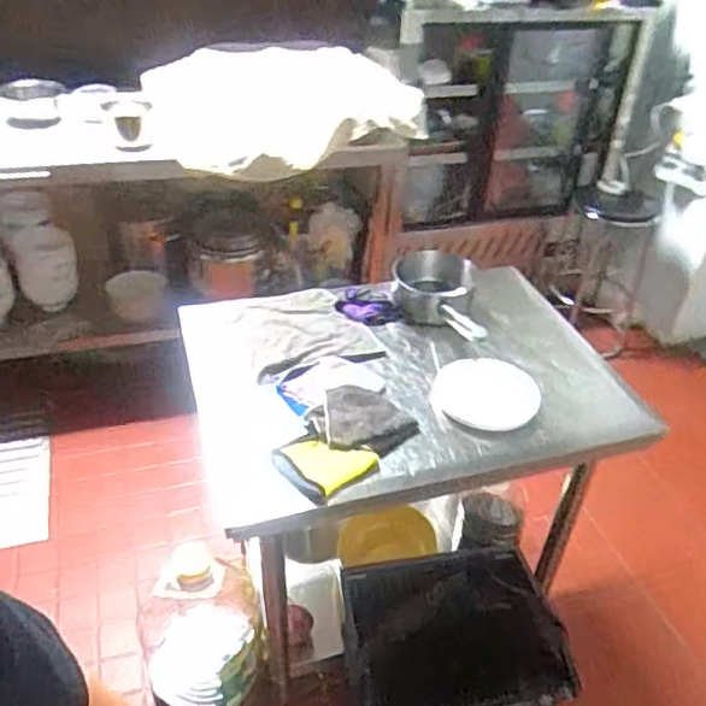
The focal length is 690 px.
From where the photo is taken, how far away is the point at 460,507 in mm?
1381

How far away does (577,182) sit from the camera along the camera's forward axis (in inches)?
83.33

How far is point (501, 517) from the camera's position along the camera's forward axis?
4.420 feet

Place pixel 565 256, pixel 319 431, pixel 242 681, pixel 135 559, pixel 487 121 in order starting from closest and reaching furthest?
pixel 319 431
pixel 242 681
pixel 135 559
pixel 487 121
pixel 565 256

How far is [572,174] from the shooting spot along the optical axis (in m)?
2.123

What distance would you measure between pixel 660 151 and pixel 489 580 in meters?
1.357

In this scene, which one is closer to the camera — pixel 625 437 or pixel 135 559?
pixel 625 437

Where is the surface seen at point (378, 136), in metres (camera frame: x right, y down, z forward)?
(0.066, -0.553, 1.762)

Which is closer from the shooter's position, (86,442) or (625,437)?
(625,437)

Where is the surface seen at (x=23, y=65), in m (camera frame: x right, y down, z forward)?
(-0.864, -0.753, 1.808)

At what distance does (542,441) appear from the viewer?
3.531 ft

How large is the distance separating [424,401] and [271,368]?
0.863ft

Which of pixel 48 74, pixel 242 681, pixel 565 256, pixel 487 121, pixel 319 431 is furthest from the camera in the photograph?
pixel 565 256

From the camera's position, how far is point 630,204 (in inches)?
79.26

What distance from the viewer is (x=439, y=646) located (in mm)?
1108

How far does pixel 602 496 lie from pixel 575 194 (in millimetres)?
928

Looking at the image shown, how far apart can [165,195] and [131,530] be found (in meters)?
0.982

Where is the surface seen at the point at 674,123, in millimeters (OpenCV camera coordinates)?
(875, -626, 1880)

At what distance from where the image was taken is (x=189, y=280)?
2091mm

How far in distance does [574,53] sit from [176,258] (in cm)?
127.2

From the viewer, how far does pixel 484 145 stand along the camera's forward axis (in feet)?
6.753

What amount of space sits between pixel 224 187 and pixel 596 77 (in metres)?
1.112

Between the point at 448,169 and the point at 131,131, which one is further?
the point at 448,169
